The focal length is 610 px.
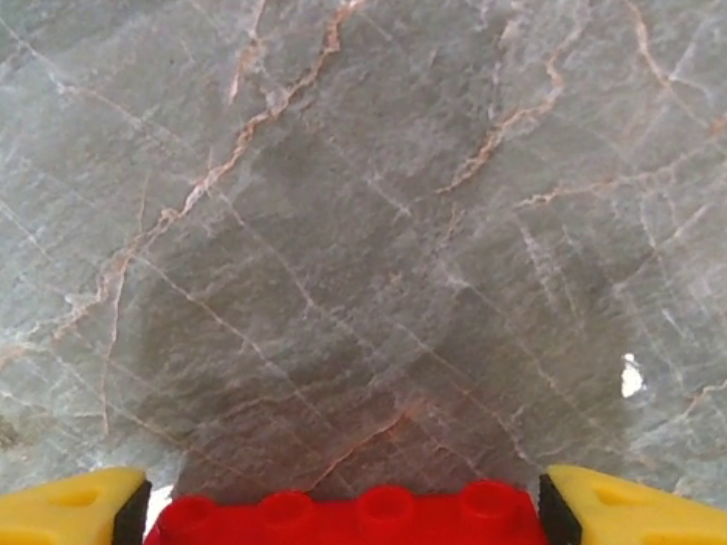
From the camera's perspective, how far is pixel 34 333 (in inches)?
3.89

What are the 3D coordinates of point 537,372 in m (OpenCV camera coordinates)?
(0.027, 0.016, 0.096)

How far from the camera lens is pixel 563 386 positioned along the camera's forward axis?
0.318 ft

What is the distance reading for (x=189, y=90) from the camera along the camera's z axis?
87 mm

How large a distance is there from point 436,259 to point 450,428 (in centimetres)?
2.9

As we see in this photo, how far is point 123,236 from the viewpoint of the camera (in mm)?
93

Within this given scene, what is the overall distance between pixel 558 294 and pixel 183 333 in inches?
2.34

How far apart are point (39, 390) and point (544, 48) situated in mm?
97

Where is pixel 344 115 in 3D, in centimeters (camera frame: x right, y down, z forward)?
(-0.3, -2.3, 8.7)

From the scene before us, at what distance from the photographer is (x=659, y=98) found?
8.4 centimetres

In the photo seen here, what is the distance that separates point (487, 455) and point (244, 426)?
0.134 feet

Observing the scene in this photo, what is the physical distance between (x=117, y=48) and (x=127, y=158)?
0.016m

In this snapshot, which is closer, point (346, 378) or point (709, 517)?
point (709, 517)

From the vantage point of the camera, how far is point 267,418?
0.332ft

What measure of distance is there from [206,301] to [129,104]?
1.25 inches

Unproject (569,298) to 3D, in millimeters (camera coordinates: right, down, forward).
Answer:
(31, 4, 93)

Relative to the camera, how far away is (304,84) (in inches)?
3.37

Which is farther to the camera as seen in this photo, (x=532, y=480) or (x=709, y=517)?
(x=532, y=480)

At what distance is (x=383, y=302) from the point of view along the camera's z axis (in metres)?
0.094

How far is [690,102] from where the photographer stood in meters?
0.084
